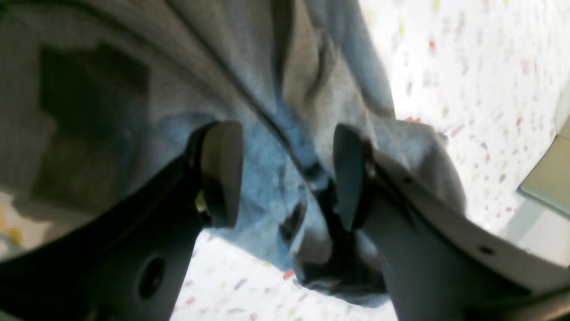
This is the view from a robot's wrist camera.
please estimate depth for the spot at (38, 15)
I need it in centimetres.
~10.9 centimetres

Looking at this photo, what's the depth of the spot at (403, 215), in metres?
~0.068 metres

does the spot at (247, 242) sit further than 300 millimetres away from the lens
no

